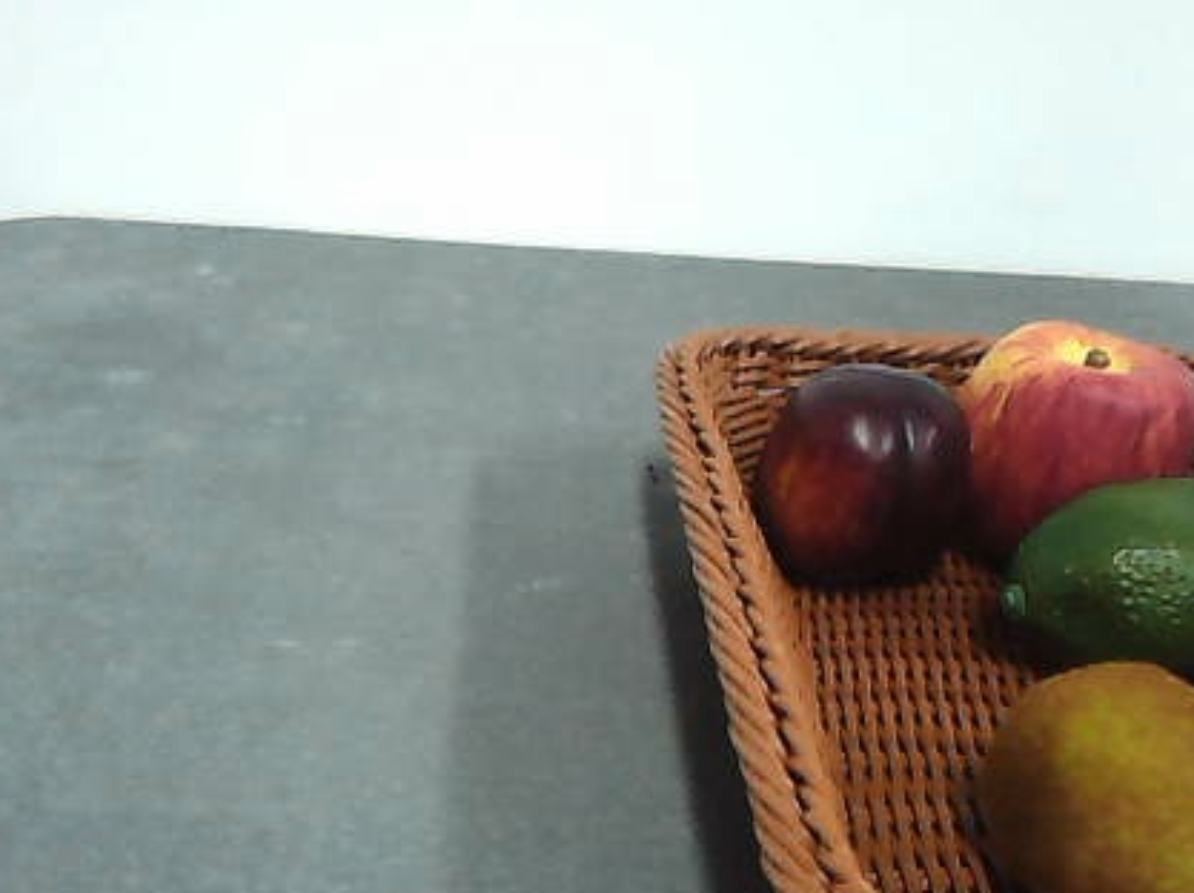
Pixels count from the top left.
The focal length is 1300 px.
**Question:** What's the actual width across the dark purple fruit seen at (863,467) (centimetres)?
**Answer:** 6.1

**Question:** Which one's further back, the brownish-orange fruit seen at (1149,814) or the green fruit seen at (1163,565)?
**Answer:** green fruit

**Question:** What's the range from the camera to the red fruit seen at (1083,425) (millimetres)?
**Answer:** 367

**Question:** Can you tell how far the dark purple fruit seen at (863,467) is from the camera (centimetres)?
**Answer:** 36.5

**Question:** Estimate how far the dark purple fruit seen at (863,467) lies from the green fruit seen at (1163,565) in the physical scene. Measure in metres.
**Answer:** 0.082

